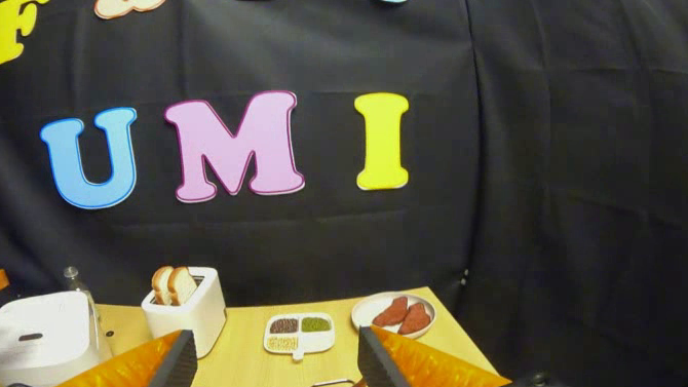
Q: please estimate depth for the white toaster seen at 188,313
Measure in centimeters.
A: 56.1 cm
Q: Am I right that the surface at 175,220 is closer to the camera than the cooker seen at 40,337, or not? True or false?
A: false
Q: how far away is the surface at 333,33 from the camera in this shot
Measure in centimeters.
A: 86.2 cm
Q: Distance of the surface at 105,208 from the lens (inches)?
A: 30.1 in
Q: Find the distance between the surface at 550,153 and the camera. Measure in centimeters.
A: 82.7 cm
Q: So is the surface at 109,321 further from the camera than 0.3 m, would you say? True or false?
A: true
